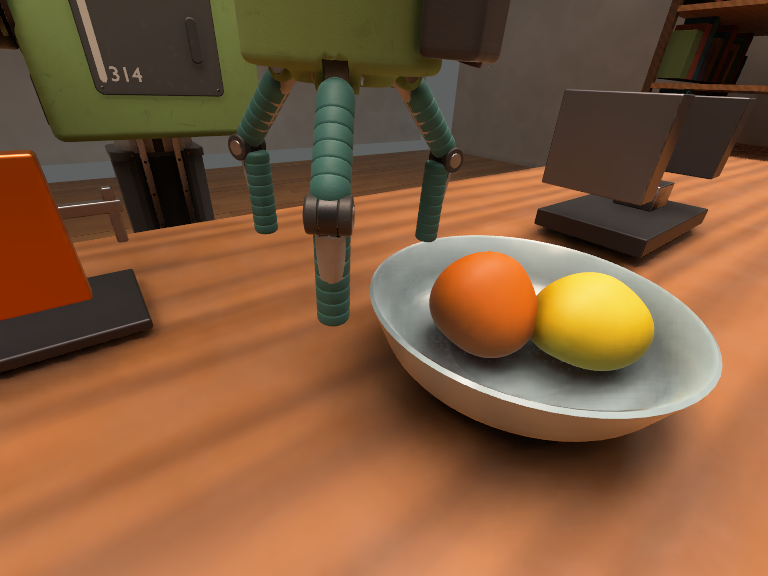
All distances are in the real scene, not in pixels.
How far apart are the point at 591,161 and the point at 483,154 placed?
6.15 meters

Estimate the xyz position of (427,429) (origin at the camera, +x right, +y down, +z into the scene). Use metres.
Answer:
(0.022, 0.072, 0.185)

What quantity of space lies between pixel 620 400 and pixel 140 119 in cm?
62.2

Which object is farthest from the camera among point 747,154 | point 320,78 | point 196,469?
point 747,154

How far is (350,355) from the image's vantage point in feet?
0.76

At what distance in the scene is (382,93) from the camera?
6540 mm

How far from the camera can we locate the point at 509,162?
563.1cm

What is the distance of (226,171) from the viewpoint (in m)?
4.35

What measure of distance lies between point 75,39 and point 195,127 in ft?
0.49

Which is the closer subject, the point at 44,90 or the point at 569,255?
the point at 569,255

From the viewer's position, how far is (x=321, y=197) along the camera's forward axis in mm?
117

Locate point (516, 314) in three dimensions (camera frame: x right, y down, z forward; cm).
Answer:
(7.0, 1.4, 19.2)

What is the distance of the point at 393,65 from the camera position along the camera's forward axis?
0.12m

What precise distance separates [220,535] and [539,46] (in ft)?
20.09

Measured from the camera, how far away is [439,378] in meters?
0.15

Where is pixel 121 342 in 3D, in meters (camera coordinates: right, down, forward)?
(-0.170, 0.035, 0.234)

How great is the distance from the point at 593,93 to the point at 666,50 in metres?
3.08

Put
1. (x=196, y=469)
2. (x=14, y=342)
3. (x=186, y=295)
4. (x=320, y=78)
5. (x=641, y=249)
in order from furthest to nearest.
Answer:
1. (x=641, y=249)
2. (x=186, y=295)
3. (x=14, y=342)
4. (x=196, y=469)
5. (x=320, y=78)

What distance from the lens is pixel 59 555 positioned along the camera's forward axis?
5.14 inches

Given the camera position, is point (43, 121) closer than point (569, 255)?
No

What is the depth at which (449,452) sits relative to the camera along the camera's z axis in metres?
0.17

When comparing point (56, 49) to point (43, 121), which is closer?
point (56, 49)

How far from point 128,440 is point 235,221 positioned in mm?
312
